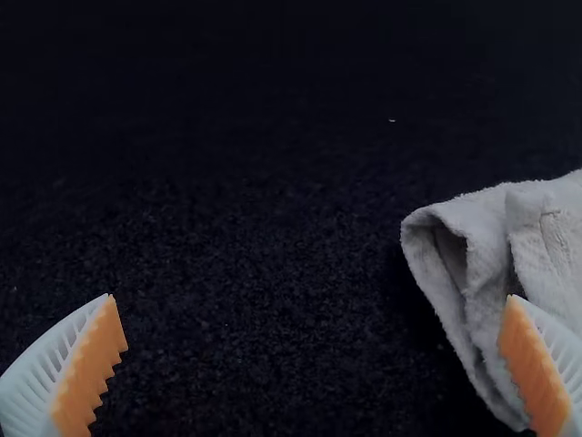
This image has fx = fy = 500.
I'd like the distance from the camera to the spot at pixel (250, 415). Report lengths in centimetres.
approximately 13.4cm

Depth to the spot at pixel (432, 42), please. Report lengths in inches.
approximately 11.0in

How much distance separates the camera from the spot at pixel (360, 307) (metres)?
approximately 0.162m

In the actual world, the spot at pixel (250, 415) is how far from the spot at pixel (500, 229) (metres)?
approximately 0.094m

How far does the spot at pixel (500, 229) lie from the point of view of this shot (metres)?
approximately 0.148m

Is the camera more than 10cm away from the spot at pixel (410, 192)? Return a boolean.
true

